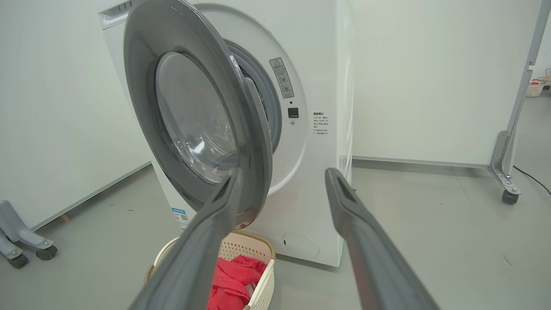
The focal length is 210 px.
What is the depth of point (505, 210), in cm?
72.8
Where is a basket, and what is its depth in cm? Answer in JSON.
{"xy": [239, 243], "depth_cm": 62.6}
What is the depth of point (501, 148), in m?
0.858
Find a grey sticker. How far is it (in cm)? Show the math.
Position in the image: (276, 63)
Opposite edges: (275, 58), (290, 97)
Apparent span = √((290 - 275)² + (97 - 58)²) = 42 px
True span ≈ 8.1 cm
Depth = focal length × true span / apparent span = 210 × 8.1 / 42 = 40.5 cm
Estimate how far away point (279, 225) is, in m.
0.604
